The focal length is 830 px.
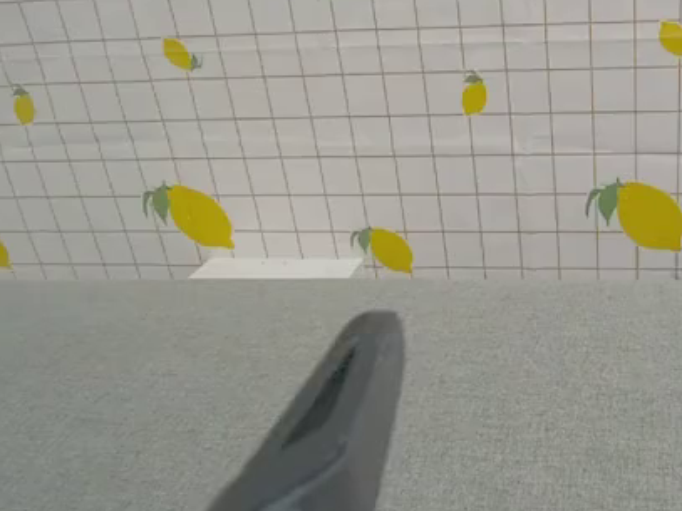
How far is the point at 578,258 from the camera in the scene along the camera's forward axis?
3.288 feet

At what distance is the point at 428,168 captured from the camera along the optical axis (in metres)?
1.023

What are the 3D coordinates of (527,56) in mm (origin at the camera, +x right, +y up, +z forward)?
(210, 227, 921)

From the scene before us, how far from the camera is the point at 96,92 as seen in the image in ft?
3.727

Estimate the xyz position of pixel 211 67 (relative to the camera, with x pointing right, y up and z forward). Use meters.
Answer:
(-0.148, 0.227, 1.066)

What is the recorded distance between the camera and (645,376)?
373 mm

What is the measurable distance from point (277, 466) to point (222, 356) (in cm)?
38.1

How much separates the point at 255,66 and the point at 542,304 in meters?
0.671

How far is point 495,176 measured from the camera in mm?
997

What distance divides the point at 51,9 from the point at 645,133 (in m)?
0.732

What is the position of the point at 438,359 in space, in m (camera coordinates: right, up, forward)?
(0.050, -0.053, 0.422)

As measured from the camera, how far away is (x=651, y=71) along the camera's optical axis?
0.877 meters

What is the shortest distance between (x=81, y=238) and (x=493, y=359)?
942mm

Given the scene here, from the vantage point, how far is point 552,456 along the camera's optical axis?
332 mm

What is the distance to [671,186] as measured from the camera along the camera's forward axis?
91.9 cm

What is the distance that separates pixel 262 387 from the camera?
426 mm

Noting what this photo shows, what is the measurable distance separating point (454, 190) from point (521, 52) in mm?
191

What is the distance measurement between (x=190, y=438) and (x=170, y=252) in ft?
2.749
